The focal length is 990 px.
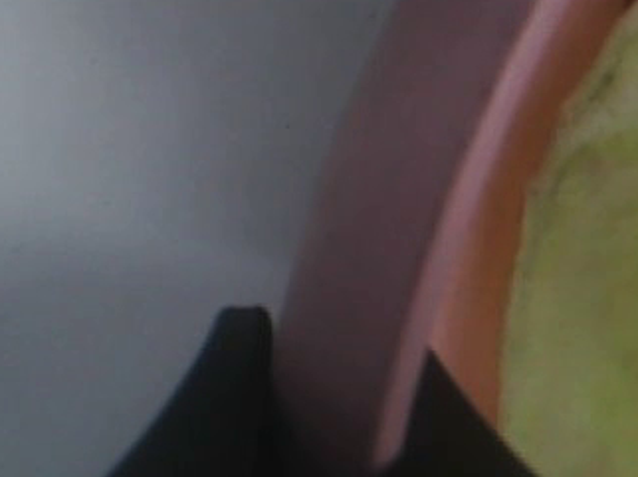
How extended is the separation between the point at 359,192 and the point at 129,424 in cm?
20.8

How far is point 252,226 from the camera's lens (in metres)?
0.287

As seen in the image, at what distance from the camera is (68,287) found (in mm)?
255

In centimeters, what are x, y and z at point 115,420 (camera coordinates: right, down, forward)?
(-5.6, 4.9, 27.8)

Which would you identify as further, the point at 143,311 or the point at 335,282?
the point at 143,311

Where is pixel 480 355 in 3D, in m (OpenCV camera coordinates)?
(0.022, 0.015, 0.136)

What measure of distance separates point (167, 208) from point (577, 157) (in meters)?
0.157

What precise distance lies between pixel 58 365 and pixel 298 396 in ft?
0.592

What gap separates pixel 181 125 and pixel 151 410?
0.269ft

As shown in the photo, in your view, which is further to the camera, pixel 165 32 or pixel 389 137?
pixel 165 32

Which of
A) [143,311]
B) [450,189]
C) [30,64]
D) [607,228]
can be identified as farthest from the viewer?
[143,311]

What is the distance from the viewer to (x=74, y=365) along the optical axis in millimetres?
264

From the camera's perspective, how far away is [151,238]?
0.874ft

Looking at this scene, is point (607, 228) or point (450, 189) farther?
point (607, 228)

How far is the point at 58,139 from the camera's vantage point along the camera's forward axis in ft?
0.787

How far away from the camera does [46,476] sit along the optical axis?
0.269 metres

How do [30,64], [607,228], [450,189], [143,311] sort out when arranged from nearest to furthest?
[450,189]
[607,228]
[30,64]
[143,311]

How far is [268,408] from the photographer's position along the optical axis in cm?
9.9

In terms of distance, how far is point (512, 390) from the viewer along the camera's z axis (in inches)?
5.37

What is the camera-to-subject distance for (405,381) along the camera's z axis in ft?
0.278

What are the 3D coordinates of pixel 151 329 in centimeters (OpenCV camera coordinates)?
(-4.6, 2.5, 27.6)

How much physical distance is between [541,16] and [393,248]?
23 mm

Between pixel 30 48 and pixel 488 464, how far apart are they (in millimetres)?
176
